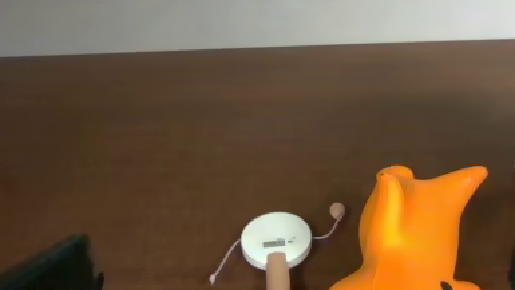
Q1. If the drum at (274, 247) is dragged toward the orange toy at (407, 247), which side of the drum at (274, 247) trails, left or right? Format: JSON
A1. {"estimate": "left"}

Q2. With the origin at the orange toy at (407, 247) and x increasing to the right in the image, is the drum at (274, 247)'s x coordinate negative or positive? Format: JSON
A2. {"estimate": "negative"}

